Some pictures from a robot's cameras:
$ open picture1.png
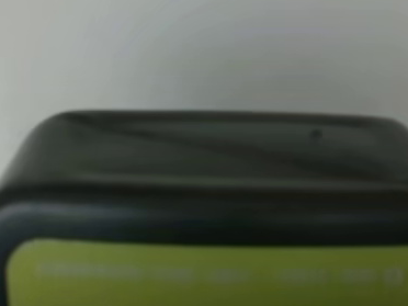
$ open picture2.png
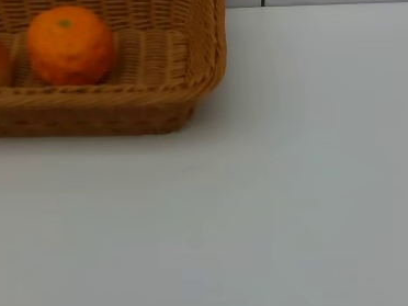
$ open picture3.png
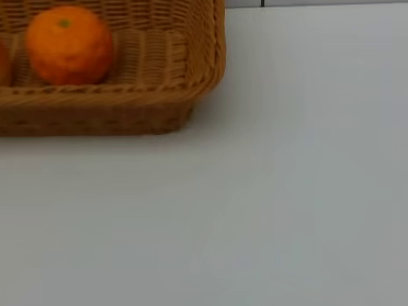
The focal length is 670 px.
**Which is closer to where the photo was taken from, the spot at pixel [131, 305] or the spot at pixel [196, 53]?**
The spot at pixel [131, 305], I think.

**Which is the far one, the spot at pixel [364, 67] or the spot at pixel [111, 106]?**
The spot at pixel [364, 67] is further away.

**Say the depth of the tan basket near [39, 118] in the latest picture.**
Its depth is about 21.0 inches.

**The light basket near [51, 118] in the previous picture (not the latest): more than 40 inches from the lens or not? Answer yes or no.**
No.

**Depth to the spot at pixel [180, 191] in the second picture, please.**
It's about 20.2 inches away.

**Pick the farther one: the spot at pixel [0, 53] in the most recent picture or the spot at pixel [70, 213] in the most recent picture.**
It would be the spot at pixel [0, 53] in the most recent picture.

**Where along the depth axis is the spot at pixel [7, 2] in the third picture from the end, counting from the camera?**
7.0 inches from the camera.

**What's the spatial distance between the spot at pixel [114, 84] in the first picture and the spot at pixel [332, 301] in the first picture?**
That's roughly 4.5 inches.

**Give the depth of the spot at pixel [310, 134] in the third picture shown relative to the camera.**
About 22.0 inches.

